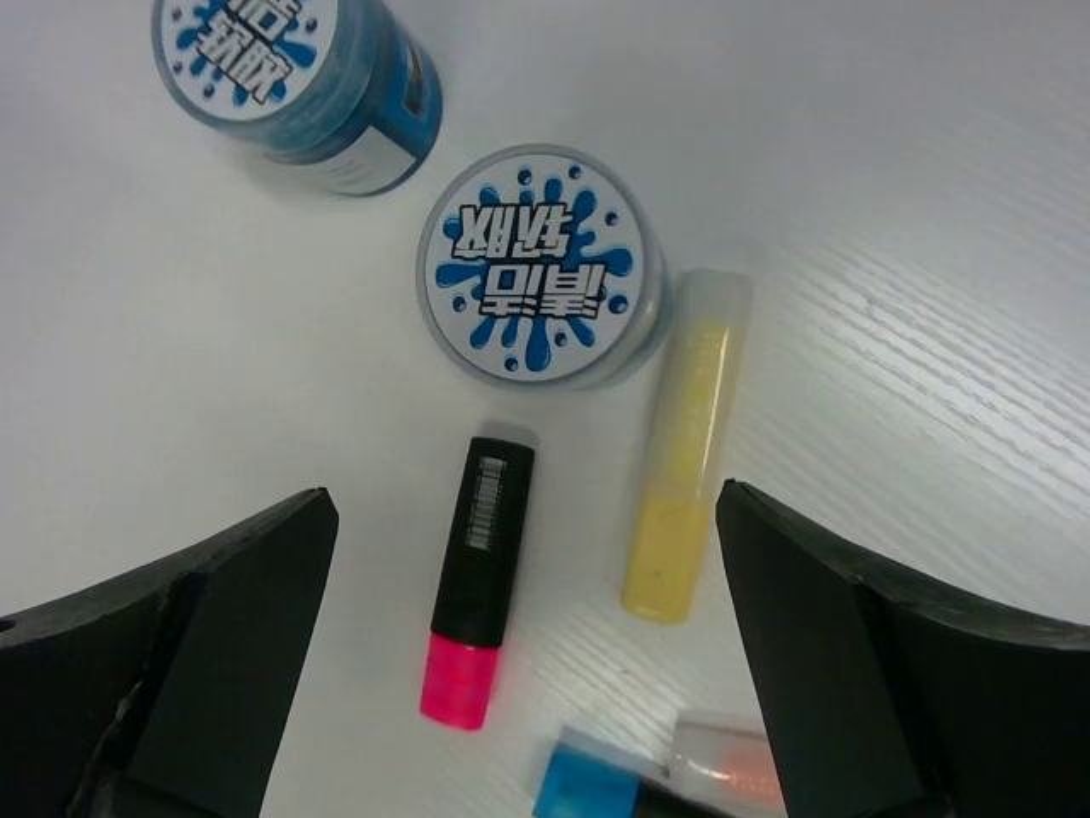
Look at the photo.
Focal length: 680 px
Q: gripper aperture needed for the yellow highlighter at pixel 685,452 (cm)? Digits only.
A: 2.5
Q: Grasp planning: width of the pink-black highlighter at pixel 477,580 (cm)? Digits only.
A: 2.6
Q: Along whichever side is longest, how long is the yellow highlighter at pixel 685,452 (cm)? Digits only.
A: 11.8
Q: Work out how long the pink-black highlighter at pixel 477,580 is. [cm] Digits only.
A: 10.4
Q: How far is the pink-black highlighter at pixel 477,580 to the yellow highlighter at pixel 685,452 (cm)? Digits only.
A: 8.5
